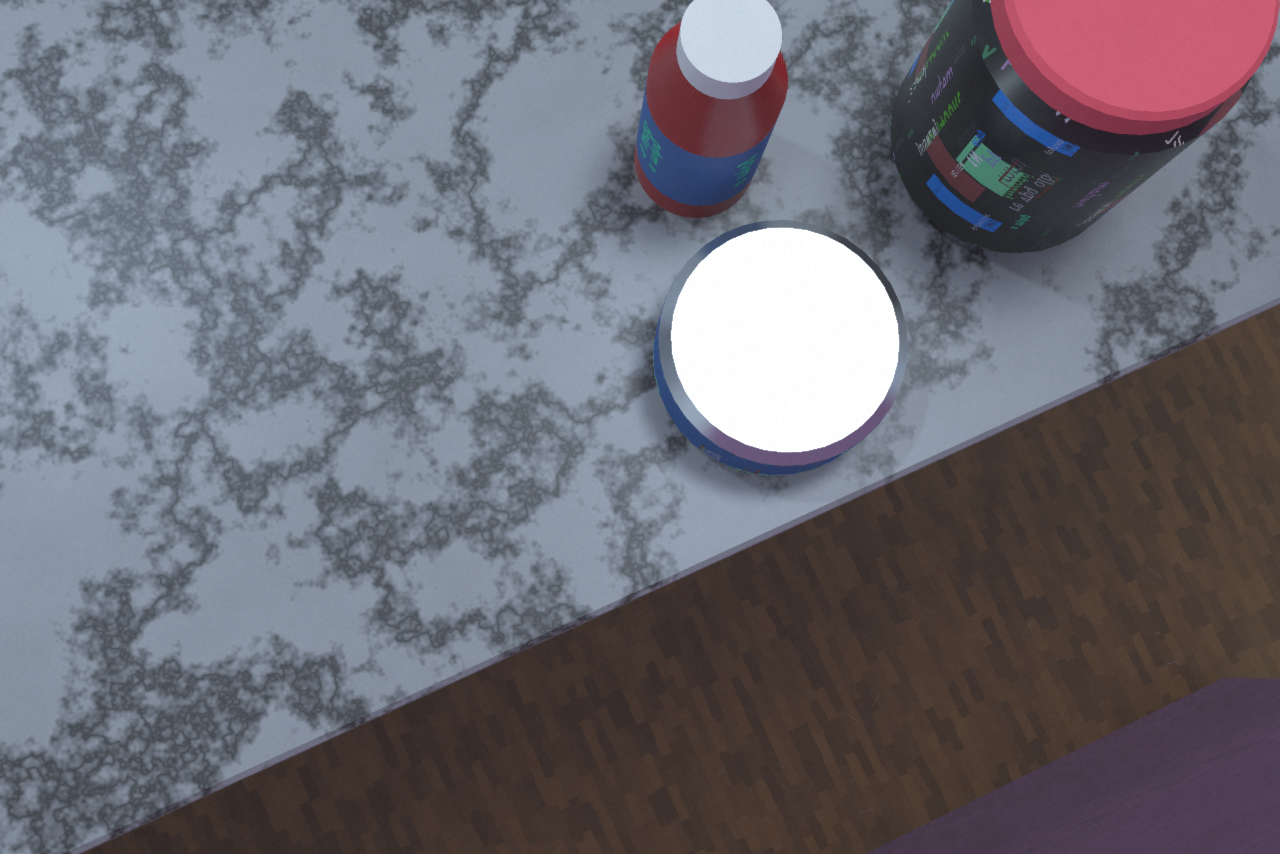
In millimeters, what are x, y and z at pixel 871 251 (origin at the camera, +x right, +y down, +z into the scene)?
(84, -64, 544)

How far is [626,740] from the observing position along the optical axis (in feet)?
4.161

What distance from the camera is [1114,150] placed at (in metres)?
0.435

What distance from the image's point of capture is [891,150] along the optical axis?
55.0 centimetres

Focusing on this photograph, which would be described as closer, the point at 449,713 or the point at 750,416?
the point at 750,416

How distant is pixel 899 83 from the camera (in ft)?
1.819

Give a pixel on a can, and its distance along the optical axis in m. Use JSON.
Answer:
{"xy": [779, 347], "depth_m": 0.500}

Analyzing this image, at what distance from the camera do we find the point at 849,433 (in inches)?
19.55

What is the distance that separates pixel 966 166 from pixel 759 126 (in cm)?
7.4

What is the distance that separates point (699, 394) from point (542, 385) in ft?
0.209

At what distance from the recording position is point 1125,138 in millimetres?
433

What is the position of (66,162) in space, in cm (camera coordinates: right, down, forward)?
(-20.4, -9.4, 53.1)

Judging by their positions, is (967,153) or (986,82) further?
(967,153)

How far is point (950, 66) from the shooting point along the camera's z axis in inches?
18.34

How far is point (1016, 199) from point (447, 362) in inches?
7.95

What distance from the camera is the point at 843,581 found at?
4.269 ft

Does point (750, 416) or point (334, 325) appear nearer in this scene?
point (750, 416)

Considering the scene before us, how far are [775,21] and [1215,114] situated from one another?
13.2cm
